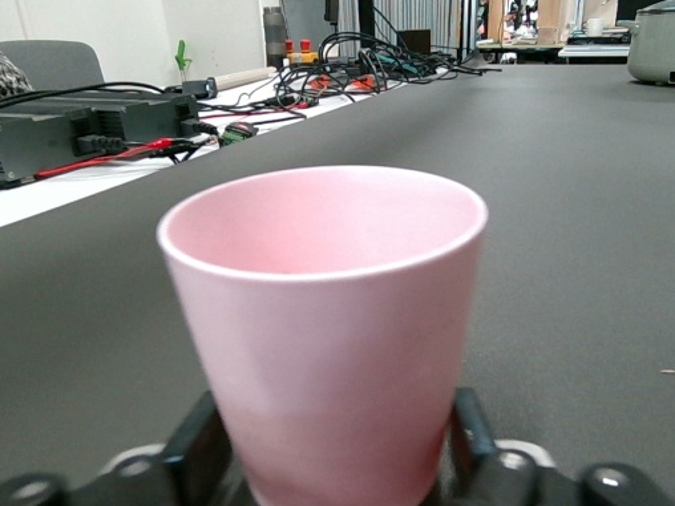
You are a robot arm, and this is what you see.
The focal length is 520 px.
1. which is nearer, pixel (177, 161) or pixel (614, 328)
Answer in a sentence.
Pretty sure it's pixel (614, 328).
2. which is nearer, pixel (366, 291) or pixel (23, 39)
Answer in a sentence.
Pretty sure it's pixel (366, 291).
3. which is nearer, pixel (69, 76) or pixel (464, 11)
Answer in a sentence.
Pretty sure it's pixel (464, 11).
4. how far away is pixel (534, 492) from the camera in this shot
Answer in a sentence.
It's about 102 millimetres away.
